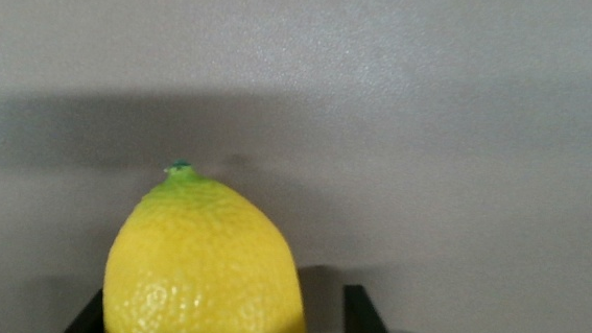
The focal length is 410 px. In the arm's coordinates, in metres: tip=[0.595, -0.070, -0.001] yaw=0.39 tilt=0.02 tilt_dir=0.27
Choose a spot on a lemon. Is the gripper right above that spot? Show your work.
Lemon: pixel (200, 288)
Going straight down, the gripper lands at: (233, 294)
Error right in the image ≈ -0.006 m
Error up in the image ≈ 0.026 m
Image right, in the arm's axes = (cos(yaw), sin(yaw)) = (cos(0.39), sin(0.39)) = (0.925, 0.380)
Image up, in the arm's axes = (-sin(yaw), cos(yaw)) = (-0.380, 0.925)
Move = error right · image right + error up · image up = -0.006 · (0.925, 0.380) + 0.026 · (-0.380, 0.925) = (-0.015, 0.022) m
New position = tip + move = (0.595, -0.070) + (-0.015, 0.022) = (0.580, -0.048) m
Distance to move = √((-0.015)² + 0.022²) = 0.027 m
Lined up (within 0.02 m)? 0.027 ≥ 0.02, so no
